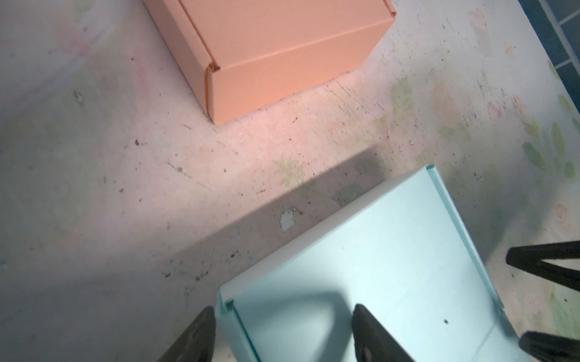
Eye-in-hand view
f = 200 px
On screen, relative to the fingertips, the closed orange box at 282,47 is higher.
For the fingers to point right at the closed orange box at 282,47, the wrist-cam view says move up.
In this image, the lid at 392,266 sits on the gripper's right.
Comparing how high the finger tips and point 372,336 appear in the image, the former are higher.
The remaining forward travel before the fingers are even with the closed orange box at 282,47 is 7.3 centimetres.
